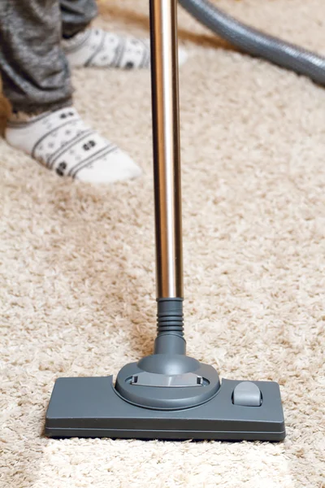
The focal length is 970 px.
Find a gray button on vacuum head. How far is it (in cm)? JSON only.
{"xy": [247, 394], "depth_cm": 105.5}
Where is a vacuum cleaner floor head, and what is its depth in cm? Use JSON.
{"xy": [180, 424], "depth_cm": 104.1}
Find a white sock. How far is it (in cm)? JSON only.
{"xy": [70, 146], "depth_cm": 167.1}
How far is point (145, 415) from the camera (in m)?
1.04
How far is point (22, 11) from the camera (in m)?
1.58
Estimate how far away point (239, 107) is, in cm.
187.7
